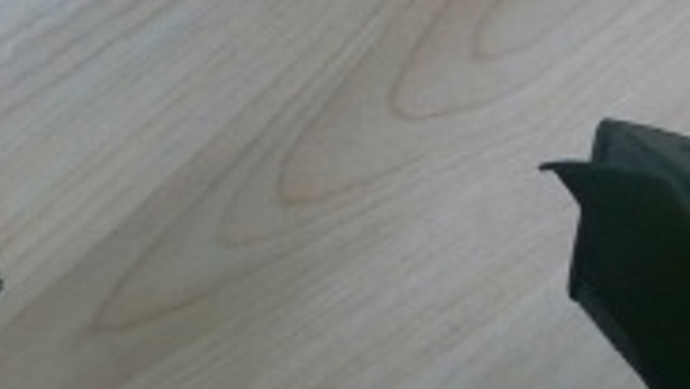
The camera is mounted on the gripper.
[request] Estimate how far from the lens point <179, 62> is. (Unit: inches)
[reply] 6.7 in or so.
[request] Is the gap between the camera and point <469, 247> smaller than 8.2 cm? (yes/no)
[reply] No.
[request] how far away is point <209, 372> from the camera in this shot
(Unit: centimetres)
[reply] Estimated at 16.7 cm.
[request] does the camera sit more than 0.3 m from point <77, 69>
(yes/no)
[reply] No.
